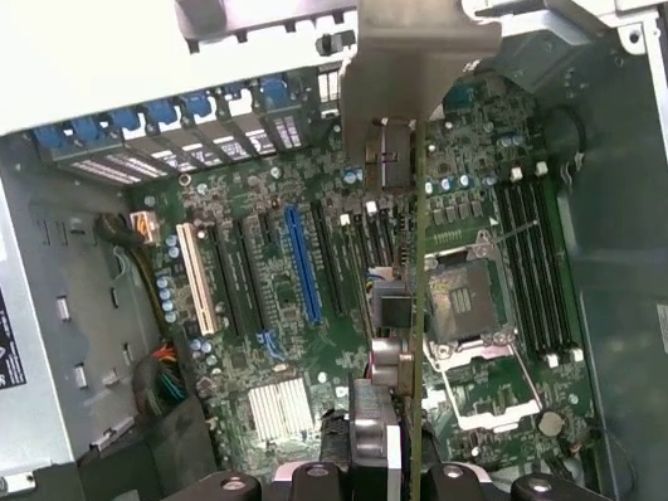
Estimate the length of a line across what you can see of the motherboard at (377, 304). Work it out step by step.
Physical size ≈ 31.1 cm
Opposite edges: (182, 360), (564, 252)
Size in the image = sqrt((564 - 182)^2 + (360 - 252)^2) = 397 px
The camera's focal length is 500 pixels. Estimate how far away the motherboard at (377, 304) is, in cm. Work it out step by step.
Depth = focal length * physical size / size in the image = 500 * 31.1 / 397 = 39.2 cm
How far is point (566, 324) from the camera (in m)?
0.394
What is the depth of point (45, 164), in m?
0.278
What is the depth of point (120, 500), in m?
0.262
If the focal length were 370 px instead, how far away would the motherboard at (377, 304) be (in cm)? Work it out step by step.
Depth = focal length * physical size / size in the image = 370 * 31.1 / 397 = 29.0 cm
